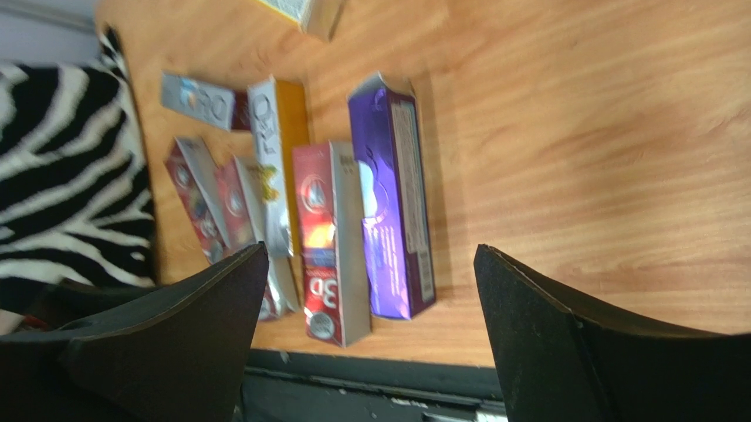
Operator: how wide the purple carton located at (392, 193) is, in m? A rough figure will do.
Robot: 0.05 m
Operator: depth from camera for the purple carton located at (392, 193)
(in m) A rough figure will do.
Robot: 0.30 m
